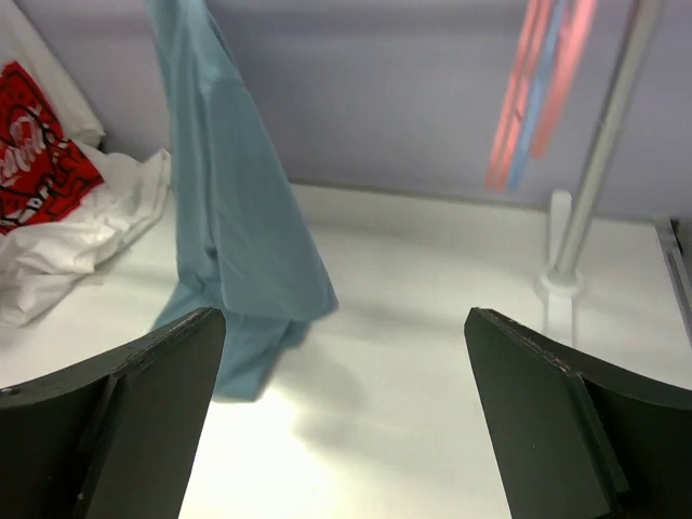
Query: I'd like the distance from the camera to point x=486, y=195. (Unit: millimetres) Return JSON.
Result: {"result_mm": 720}
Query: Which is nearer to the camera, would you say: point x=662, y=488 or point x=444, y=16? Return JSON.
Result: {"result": "point x=662, y=488"}
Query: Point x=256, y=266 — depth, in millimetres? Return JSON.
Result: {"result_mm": 366}
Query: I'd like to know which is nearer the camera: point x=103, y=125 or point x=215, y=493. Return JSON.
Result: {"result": "point x=215, y=493"}
